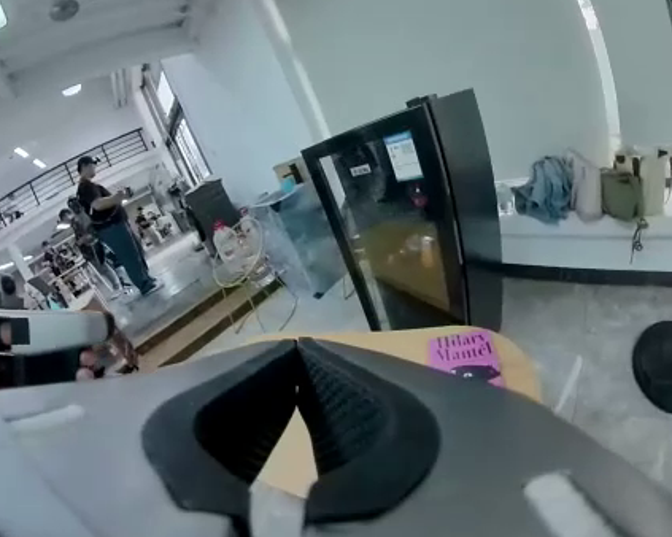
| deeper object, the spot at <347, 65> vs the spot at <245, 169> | The spot at <245, 169>. |
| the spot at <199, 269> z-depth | 2.67 m. |
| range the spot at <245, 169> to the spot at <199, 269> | 1.36 m. |
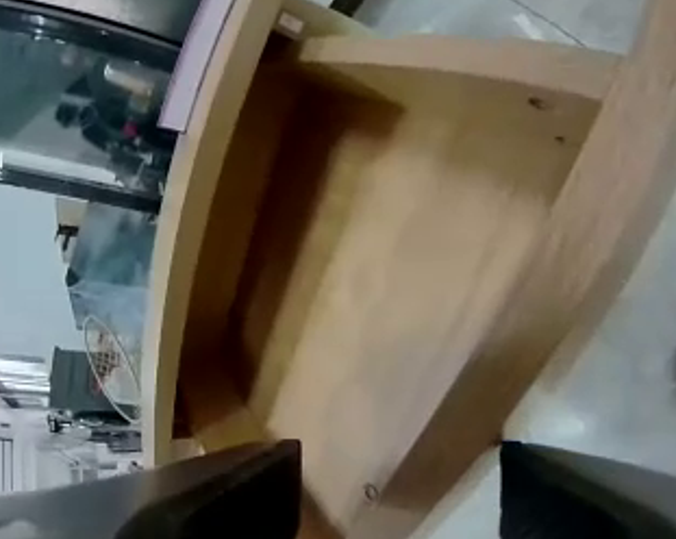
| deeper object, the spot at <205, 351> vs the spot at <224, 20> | The spot at <205, 351>. |
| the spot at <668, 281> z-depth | 0.27 m. |
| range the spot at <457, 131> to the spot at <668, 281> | 0.34 m. |
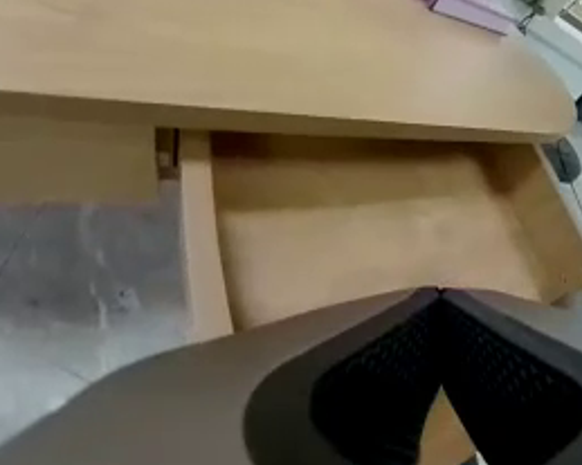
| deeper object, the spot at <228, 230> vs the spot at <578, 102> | The spot at <578, 102>. |
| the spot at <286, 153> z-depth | 0.29 m. |
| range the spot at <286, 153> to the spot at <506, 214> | 0.25 m. |
